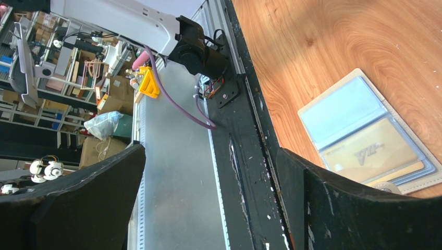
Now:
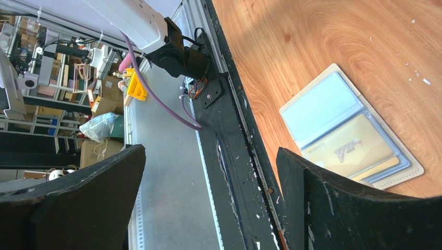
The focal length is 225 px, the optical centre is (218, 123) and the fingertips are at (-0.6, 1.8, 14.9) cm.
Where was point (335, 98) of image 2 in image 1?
[357, 102]
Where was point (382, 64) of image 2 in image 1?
[408, 70]
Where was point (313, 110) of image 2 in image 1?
[334, 113]
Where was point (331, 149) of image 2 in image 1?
[351, 152]
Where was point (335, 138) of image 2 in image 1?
[356, 141]
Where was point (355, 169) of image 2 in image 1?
[376, 172]
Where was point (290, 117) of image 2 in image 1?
[309, 119]
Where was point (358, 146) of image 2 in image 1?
[380, 150]
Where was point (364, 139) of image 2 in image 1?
[387, 143]
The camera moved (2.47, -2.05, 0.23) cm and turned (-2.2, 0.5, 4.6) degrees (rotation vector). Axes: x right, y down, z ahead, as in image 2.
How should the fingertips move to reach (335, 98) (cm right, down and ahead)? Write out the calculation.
Same point in image 1: (357, 102)
Lens distortion: small, but there's too little parallax to triangulate reliably
Depth ~ 28.5 cm
Right of the camera ~ 14.9 cm
Down from the camera ~ -3.3 cm
From the fingertips = (right, down, depth) - fingertips = (14.9, -3.3, 28.5) - (-0.6, 1.8, 14.9) = (15.5, -5.1, 13.6) cm
Between the fingers? no
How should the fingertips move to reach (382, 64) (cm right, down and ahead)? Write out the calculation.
Same point in image 1: (408, 70)
Lens distortion: small
Corrected for the turn = (408, 70) rotated by (2.2, -0.5, -4.6) degrees = (402, 46)
Shift in x = 402 - 382 = 20 px
Pixels from centre = 402 - 218 = 184 px
Depth = (focal length * move right - pixels from centre * move ahead) / shift = (225 * 2.47 - 184 * 0.23) / 20 = (555.75 - 42.32) / 20 = 513.43 / 20 = 25.7 cm
Right of the camera ~ 19.0 cm
Down from the camera ~ -6.9 cm
From the fingertips = (right, down, depth) - fingertips = (19.0, -6.9, 25.7) - (-0.6, 1.8, 14.9) = (19.6, -8.7, 10.8) cm
Between the fingers? no
